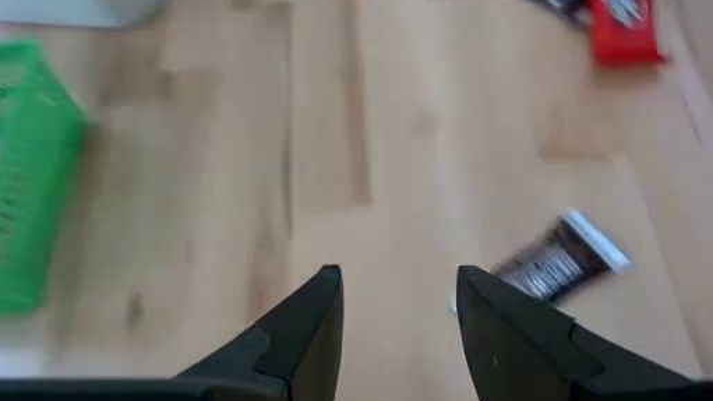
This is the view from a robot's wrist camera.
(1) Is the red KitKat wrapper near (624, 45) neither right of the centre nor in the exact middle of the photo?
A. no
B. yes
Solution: A
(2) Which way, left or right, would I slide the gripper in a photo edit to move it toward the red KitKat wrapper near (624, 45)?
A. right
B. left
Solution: A
